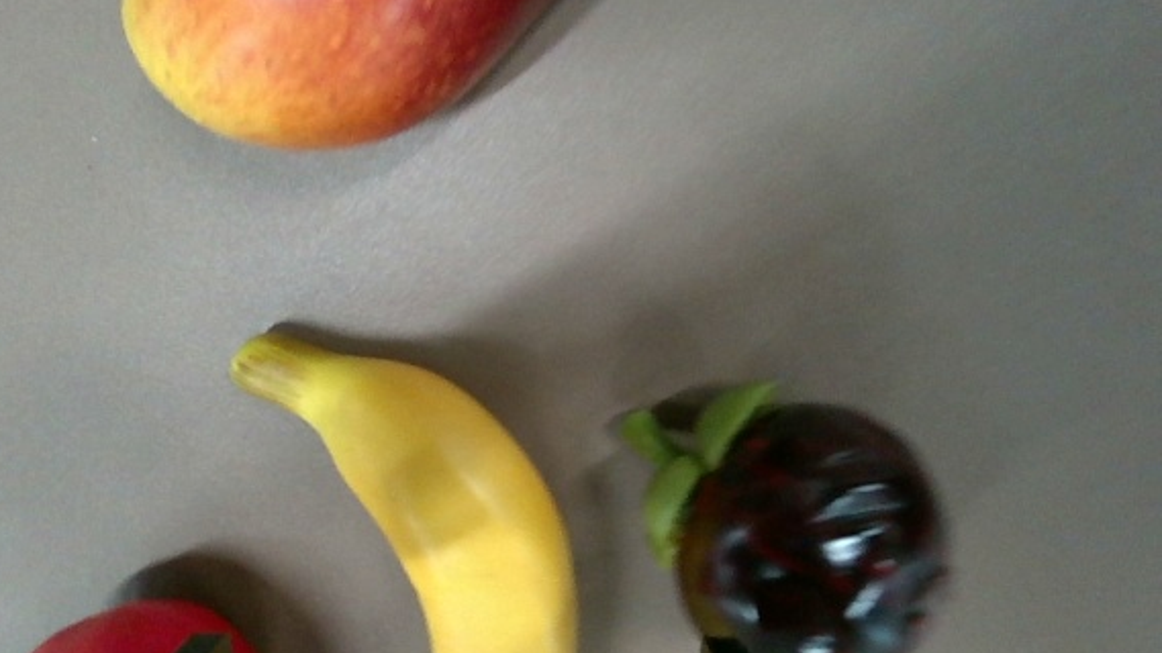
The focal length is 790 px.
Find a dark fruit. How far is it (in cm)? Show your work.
Pixel: (809, 556)
Edges: (709, 469), (924, 622)
Size in the image = sqrt((924 - 709)**2 + (622 - 469)**2) = 264 px
Physical size ~ 5.0 cm
Distance from the camera = focal length * physical size / size in the image = 790 * 5.0 / 264 = 15.0 cm
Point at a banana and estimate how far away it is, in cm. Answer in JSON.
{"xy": [448, 484], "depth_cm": 17.9}
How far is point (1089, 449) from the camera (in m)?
0.18
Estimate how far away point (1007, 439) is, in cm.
18.6
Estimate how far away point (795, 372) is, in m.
0.19
